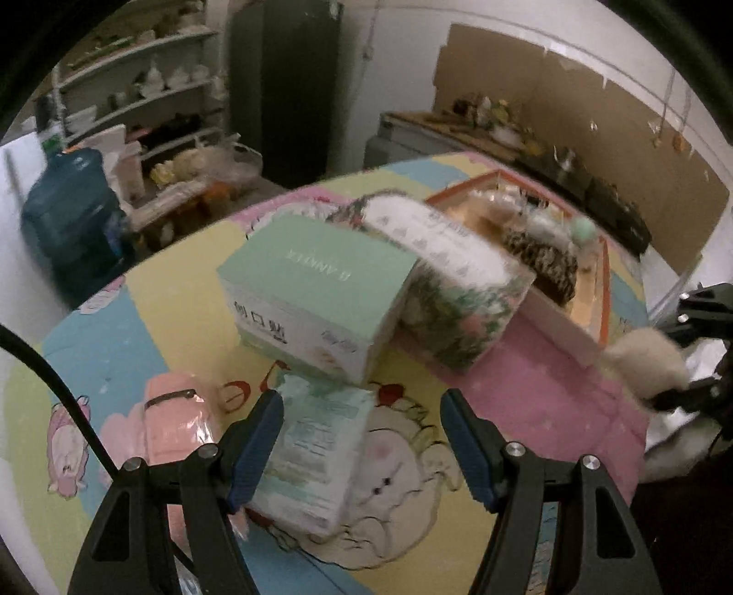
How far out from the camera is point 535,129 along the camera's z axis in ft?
3.240

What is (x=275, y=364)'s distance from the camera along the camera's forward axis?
172 mm

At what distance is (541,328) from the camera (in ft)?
0.695

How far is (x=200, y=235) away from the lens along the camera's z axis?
24.5cm

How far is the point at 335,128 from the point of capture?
1814mm

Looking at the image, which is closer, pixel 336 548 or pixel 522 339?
pixel 336 548

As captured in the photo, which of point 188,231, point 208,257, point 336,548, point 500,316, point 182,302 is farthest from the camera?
point 188,231

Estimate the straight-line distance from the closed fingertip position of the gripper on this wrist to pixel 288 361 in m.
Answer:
0.058

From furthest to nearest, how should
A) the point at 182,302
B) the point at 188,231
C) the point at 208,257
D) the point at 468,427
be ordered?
1. the point at 188,231
2. the point at 208,257
3. the point at 182,302
4. the point at 468,427

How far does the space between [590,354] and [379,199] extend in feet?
0.723

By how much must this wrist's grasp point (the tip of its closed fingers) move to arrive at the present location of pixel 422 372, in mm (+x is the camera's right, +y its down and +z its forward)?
(39, 0, 50)

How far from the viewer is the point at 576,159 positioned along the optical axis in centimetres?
89.9

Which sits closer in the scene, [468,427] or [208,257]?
[468,427]

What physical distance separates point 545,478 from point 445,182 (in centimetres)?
42.1

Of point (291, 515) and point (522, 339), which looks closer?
point (291, 515)

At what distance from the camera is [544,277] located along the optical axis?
25.3 centimetres

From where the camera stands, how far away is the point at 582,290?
0.878 feet

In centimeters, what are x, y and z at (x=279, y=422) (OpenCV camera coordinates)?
(-3.4, 4.2, 10.6)

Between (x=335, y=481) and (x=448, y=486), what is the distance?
0.234 ft

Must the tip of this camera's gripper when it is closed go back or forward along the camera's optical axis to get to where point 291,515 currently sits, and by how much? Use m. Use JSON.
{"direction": "back", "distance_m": 0.033}

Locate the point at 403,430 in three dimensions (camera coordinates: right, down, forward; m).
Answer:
(0.023, 0.065, 0.156)

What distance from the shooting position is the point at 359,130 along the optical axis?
67.71 inches

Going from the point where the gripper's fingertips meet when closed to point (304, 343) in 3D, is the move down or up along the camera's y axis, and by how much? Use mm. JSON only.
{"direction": "up", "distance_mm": 23}

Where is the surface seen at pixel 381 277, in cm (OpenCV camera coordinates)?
(0.8, -2.1, 13.5)

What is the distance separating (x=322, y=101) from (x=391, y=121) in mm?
869

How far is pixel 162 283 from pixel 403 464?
23.8 centimetres

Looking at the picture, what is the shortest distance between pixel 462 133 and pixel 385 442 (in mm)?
1218
